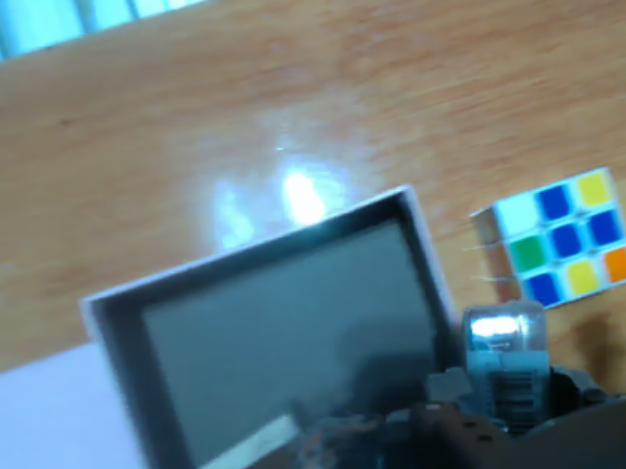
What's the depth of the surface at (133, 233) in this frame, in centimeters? It's roughly 37.0 centimeters from the lens.
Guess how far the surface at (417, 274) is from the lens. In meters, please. It's roughly 0.361 meters from the lens.
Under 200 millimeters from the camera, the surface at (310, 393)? nope
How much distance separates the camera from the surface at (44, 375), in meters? It's roughly 0.333 meters from the lens.
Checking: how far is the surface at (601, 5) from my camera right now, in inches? Roughly 14.5 inches.
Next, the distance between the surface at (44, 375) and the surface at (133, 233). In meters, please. It comes to 0.082 meters.
